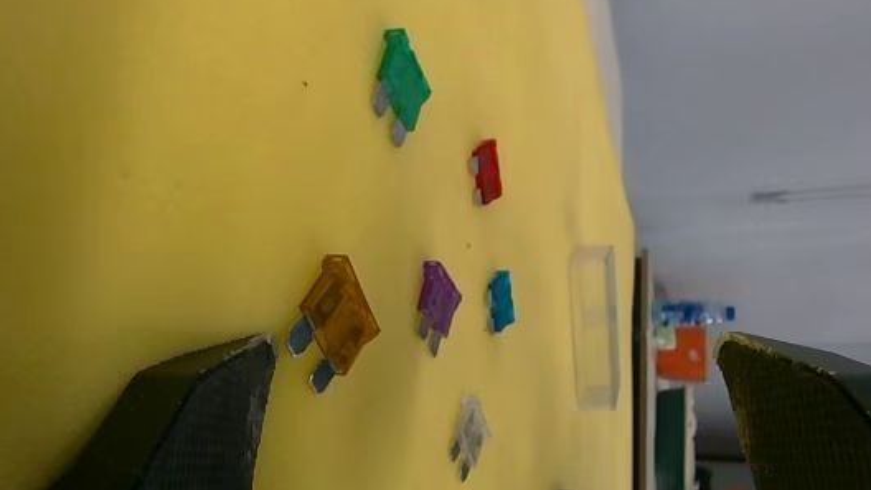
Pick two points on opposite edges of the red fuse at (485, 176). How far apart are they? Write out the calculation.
Actual span ≈ 1.9 cm
Edges: (481, 143), (489, 201)
Span in pixels = sqrt((489 - 481)^2 + (201 - 143)^2) = 59 px
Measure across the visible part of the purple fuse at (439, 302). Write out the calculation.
Actual span ≈ 2.2 cm
Edges: (431, 351), (445, 268)
Span in pixels = sqrt((445 - 431)^2 + (351 - 268)^2) = 84 px
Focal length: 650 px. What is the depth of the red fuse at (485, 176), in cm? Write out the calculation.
Depth = focal length * actual span / span in pixels = 650 * 1.9 / 59 = 20.9 cm
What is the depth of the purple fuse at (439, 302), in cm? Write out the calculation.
Depth = focal length * actual span / span in pixels = 650 * 2.2 / 84 = 17.0 cm
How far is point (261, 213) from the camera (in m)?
0.10
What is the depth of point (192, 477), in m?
0.07
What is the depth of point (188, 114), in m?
0.09
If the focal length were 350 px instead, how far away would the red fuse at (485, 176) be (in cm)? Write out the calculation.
Depth = focal length * actual span / span in pixels = 350 * 1.9 / 59 = 11.3 cm
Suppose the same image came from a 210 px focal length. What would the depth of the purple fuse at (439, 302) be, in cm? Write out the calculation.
Depth = focal length * actual span / span in pixels = 210 * 2.2 / 84 = 5.5 cm
